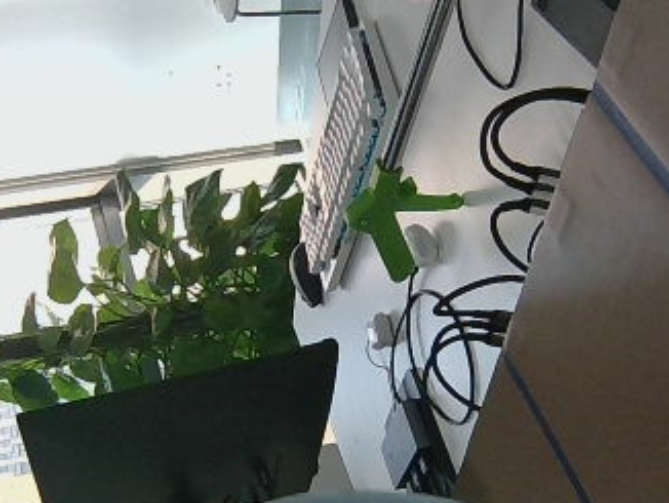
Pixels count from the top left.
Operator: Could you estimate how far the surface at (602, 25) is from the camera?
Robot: The surface at (602, 25) sits about 628mm away.
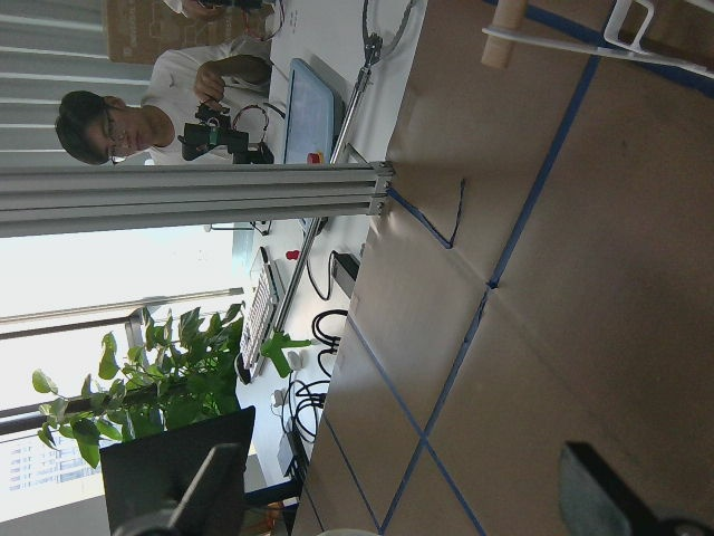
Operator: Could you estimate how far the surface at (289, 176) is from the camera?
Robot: The surface at (289, 176) sits about 593mm away.
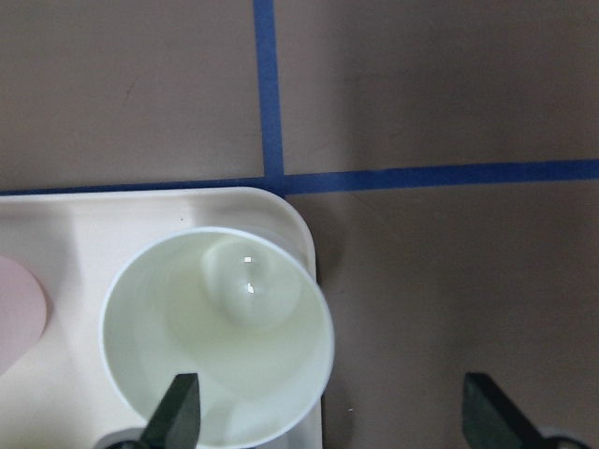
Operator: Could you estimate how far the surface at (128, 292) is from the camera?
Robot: The surface at (128, 292) sits about 158mm away.
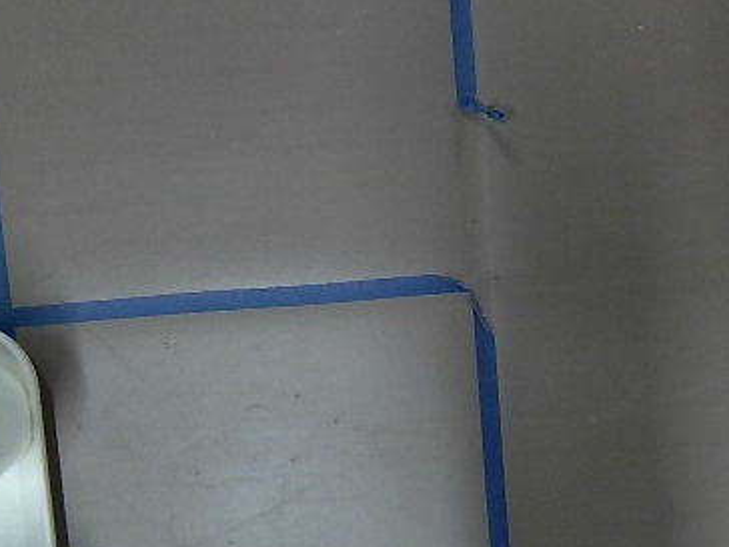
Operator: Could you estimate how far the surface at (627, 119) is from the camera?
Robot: The surface at (627, 119) sits about 451mm away.
